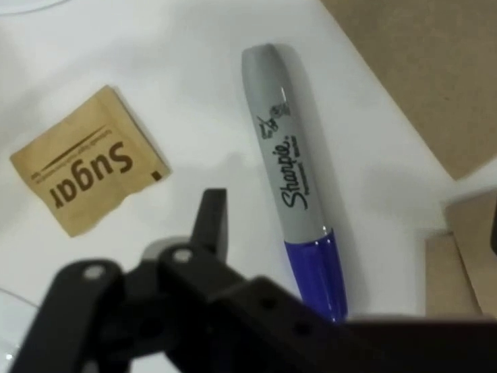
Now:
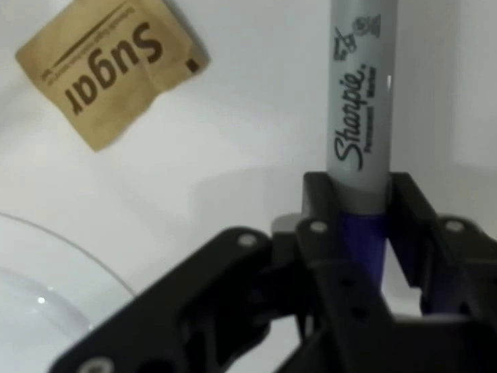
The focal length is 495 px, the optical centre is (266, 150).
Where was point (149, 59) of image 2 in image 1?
[121, 170]
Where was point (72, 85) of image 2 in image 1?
[56, 186]
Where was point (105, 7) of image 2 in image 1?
[88, 128]
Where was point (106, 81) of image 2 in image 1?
[84, 184]
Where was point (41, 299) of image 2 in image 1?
[9, 356]
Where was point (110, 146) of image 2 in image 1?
[85, 233]
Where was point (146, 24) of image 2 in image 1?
[121, 143]
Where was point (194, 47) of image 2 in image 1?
[158, 162]
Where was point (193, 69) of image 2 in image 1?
[157, 178]
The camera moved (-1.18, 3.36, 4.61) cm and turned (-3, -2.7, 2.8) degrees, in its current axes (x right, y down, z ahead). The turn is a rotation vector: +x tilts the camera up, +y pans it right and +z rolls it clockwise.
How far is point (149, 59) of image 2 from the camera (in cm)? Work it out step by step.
Same point in image 1: (121, 170)
Lens distortion: small
Without the rotation = (121, 170) rotated by (3, 2.7, -2.8) degrees = (147, 150)
Disparity in y = 150 - 59 = 91 px
Pixels from centre = 150 - 150 = 0 px
Depth = (focal length * move down - pixels from centre * move ahead) / disparity = (495 * 3.36 - 0 * 4.61) / 91 = (1663.2 - 0) / 91 = 1663.2 / 91 = 18.3 cm
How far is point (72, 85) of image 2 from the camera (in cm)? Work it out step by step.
Same point in image 1: (56, 186)
Lens distortion: small
Without the rotation = (56, 186) rotated by (3, 2.7, -2.8) degrees = (85, 169)
Disparity in y = 169 - 85 = 84 px
Pixels from centre = 169 - 150 = 19 px
Depth = (focal length * move down - pixels from centre * move ahead) / disparity = (495 * 3.36 - 19 * 4.61) / 84 = (1663.2 - 87.59) / 84 = 1575.61 / 84 = 18.8 cm
